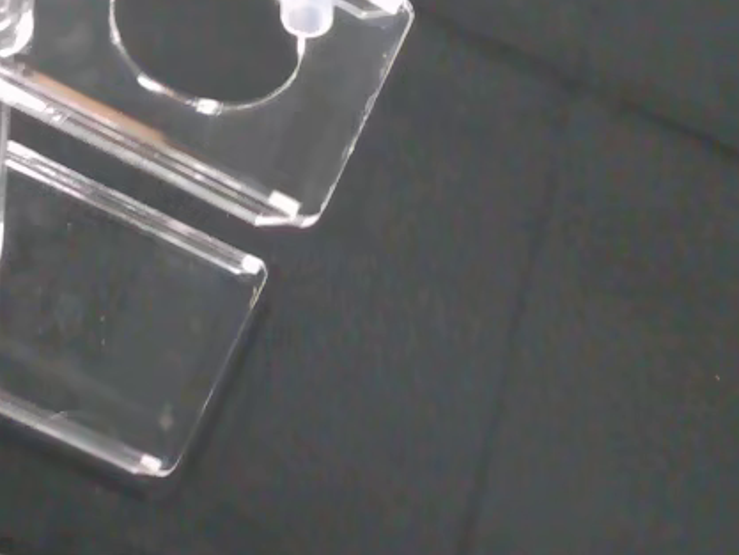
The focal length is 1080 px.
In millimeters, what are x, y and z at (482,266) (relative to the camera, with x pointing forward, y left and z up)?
(483, -51, 5)

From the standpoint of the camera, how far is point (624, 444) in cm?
46.9

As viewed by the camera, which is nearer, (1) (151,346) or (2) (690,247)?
(1) (151,346)

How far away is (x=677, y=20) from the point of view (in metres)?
0.59

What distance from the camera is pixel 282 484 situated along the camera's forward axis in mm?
412

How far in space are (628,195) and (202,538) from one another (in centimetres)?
26.6

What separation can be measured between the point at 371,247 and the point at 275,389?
0.08 meters

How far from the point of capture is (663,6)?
596 mm

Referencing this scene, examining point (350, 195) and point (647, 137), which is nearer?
point (350, 195)

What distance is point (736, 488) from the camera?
47.9 cm

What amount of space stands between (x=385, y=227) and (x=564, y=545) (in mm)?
151

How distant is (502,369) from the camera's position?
0.47 metres

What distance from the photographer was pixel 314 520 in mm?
411

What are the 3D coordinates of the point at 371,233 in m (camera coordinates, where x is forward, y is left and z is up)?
(0.471, -0.001, 0.019)

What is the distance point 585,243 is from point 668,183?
6.7 cm

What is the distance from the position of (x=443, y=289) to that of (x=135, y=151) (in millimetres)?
245

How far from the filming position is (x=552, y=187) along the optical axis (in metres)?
0.52

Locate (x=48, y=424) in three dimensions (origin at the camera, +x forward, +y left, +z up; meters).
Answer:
(0.393, 0.114, -0.052)

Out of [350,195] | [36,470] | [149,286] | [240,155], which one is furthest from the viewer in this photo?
[350,195]

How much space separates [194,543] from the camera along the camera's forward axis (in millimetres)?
393

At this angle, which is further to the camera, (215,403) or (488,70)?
(488,70)

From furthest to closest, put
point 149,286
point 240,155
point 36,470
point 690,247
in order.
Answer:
point 690,247, point 149,286, point 36,470, point 240,155

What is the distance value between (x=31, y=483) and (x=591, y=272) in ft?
0.85
